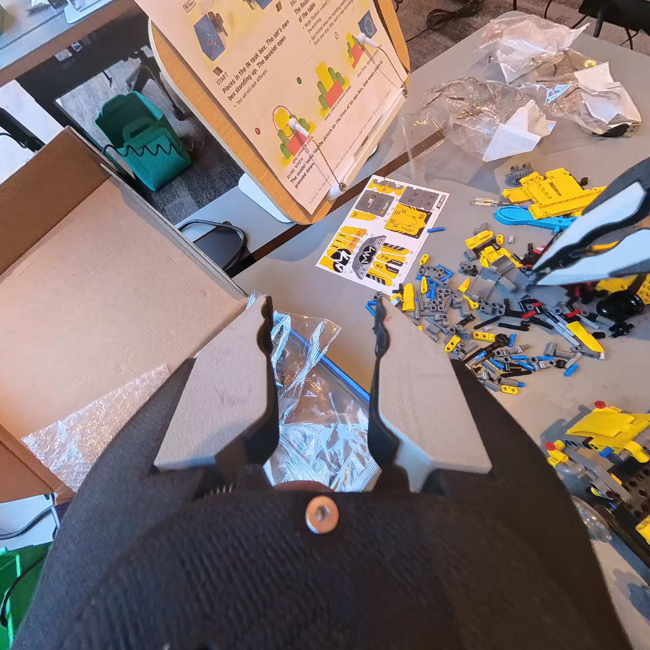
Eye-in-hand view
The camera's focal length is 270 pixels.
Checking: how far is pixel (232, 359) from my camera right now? approximately 91 mm
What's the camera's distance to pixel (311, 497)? approximately 52 mm
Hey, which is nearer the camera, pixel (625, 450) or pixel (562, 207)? pixel (625, 450)
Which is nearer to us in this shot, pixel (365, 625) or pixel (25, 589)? pixel (365, 625)
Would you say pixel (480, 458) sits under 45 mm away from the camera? no
